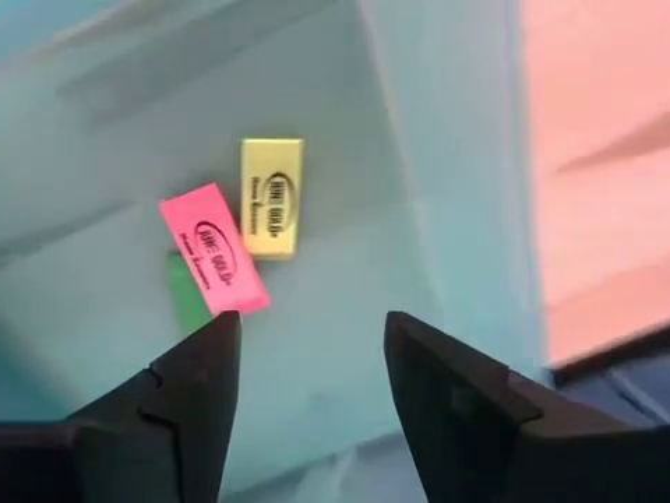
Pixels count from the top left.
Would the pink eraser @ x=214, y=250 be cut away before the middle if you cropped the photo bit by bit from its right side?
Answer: No
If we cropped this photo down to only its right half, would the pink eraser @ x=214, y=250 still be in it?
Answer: No
